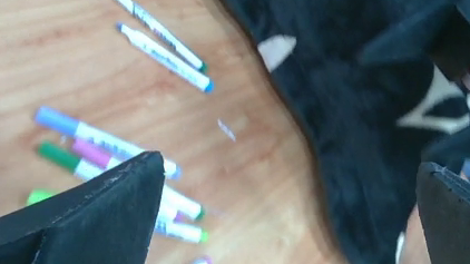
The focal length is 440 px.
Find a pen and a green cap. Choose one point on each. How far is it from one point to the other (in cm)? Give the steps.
Pen: at (135, 10), depth ≈ 44.3 cm
Green cap: at (61, 157), depth ≈ 33.0 cm
Difference across the image ≈ 13.9 cm
Depth difference = 44.3 - 33.0 = 11.3 cm
Straight-line distance = √(difference across the image² + depth difference²) = √(13.9² + 11.3²) = 17.9 cm
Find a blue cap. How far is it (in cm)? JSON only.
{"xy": [49, 118], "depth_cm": 33.8}
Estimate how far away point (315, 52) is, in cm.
47.0
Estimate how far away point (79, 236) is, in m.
0.092
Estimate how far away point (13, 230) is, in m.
0.080
